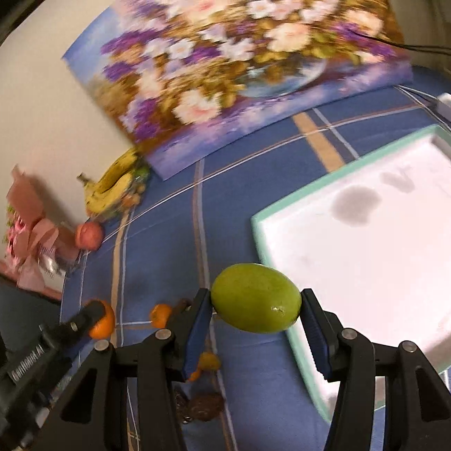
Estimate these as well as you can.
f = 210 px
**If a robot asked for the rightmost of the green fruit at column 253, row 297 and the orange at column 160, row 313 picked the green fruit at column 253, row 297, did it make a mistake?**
no

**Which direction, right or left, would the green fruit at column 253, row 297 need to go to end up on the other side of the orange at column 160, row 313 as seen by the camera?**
left

